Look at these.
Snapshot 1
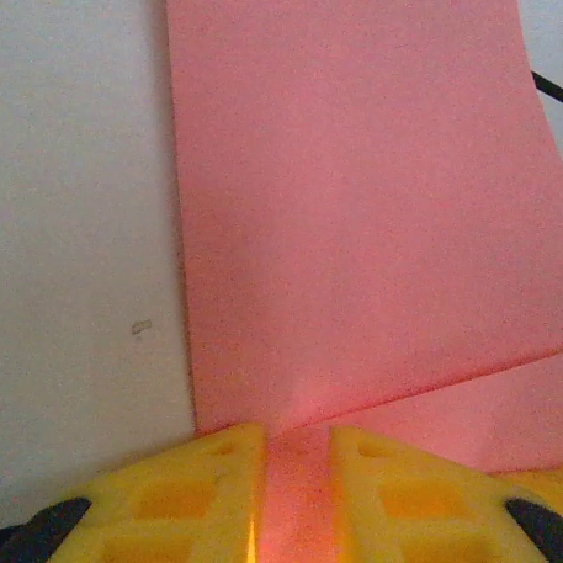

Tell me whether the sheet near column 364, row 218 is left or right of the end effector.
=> right
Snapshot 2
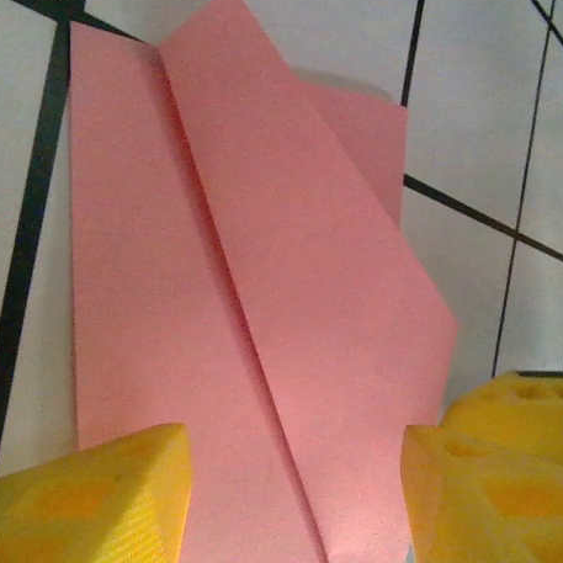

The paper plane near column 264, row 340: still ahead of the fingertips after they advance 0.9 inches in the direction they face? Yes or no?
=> yes
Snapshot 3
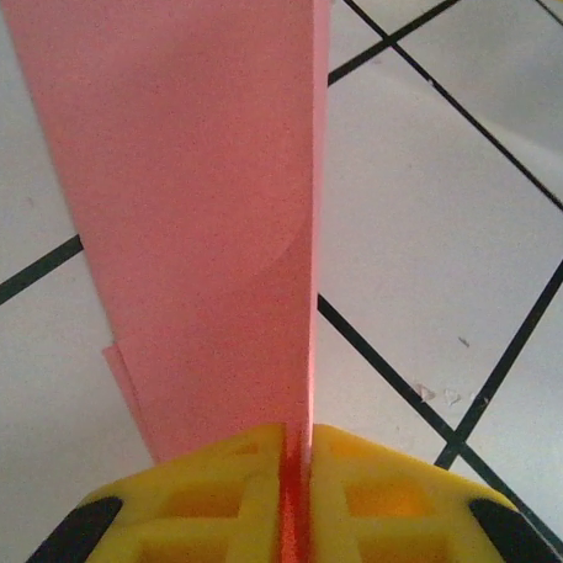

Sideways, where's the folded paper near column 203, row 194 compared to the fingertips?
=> 0.9 inches left
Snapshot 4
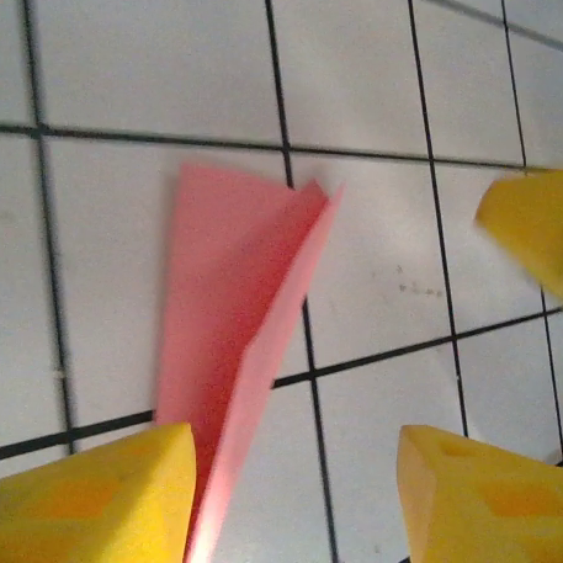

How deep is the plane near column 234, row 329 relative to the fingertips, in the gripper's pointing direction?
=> 3.7 inches
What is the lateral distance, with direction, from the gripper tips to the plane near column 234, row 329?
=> 0.9 inches left
